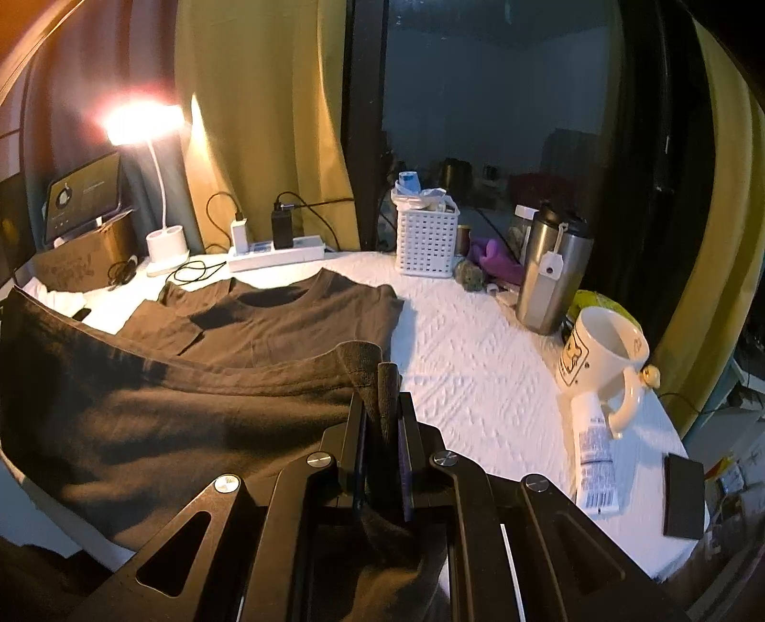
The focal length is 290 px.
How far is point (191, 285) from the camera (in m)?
0.45
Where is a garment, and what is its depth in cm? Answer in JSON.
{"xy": [229, 322], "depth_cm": 36.6}
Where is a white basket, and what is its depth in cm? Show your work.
Location: (426, 240)
Opposite edges: (397, 240), (455, 243)
Apparent span = sqrt((455 - 397)**2 + (243 - 240)**2) = 58 px
Real span ~ 9.5 cm
Distance = focal length * real span / apparent span = 290 * 9.5 / 58 = 47.5 cm
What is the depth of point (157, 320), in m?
0.34
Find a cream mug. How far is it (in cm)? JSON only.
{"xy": [596, 344], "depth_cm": 23.0}
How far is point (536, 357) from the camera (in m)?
0.33
